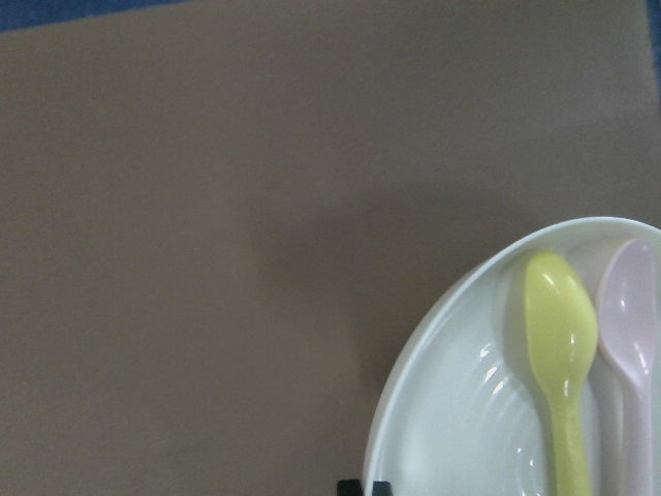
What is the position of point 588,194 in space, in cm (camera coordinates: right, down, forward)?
(11.9, -2.6, 22.2)

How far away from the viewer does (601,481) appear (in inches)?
7.12

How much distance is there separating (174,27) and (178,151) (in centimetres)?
4.2

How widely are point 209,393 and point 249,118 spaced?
103 millimetres

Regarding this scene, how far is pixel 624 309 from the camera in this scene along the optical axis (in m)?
0.173

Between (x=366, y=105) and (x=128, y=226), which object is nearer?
(x=128, y=226)

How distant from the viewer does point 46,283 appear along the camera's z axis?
161 mm

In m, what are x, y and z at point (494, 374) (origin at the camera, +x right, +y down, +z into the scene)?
(0.058, 0.044, 0.170)

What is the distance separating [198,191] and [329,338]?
0.076 meters

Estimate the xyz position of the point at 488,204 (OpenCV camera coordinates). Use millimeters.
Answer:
(68, -20, 208)

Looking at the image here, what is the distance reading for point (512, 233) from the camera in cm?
21.3

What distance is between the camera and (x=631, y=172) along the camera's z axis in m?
0.227

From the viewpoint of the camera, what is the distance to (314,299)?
188mm

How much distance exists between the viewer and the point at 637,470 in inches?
6.97

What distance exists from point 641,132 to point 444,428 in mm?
172

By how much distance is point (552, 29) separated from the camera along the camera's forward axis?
0.211 m

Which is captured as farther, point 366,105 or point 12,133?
point 366,105

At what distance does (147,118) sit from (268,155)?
43 millimetres

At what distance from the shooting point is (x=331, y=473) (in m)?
0.196
